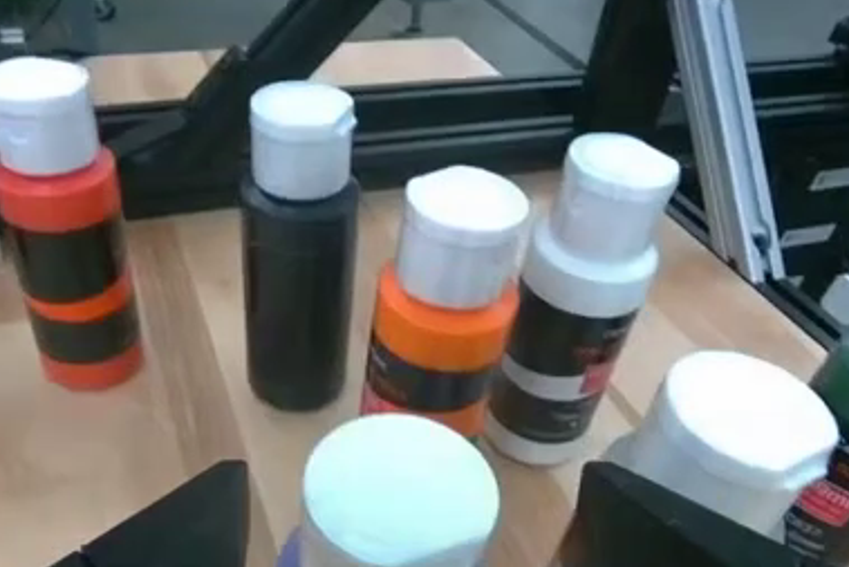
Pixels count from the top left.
Which side of the purple bottle @ (386, 541) would I tap, right or left as seen in the image, to move it closer to the white-and-black bottle @ (579, 301)? left
If a text caption were centered exactly between the black bottle @ (303, 245) and the white-and-black bottle @ (579, 301), on which side of the caption would the white-and-black bottle @ (579, 301) be: left or right? right
Hauling the purple bottle @ (386, 541) over to the red-orange bottle @ (61, 220), which side of the purple bottle @ (386, 541) is the trailing side, left or right? right
If the camera faces along -z, as in OpenGL, which would have the larger z coordinate, the red-orange bottle @ (61, 220) or the purple bottle @ (386, 541)? the purple bottle
Would `dist(the black bottle @ (303, 245)) > dist(the purple bottle @ (386, 541))` evaluate to true, with dist measured from the camera? yes
To slide the orange bottle @ (451, 292) toward the black bottle @ (303, 245), which way do I push it, right or left, from the camera's view? left
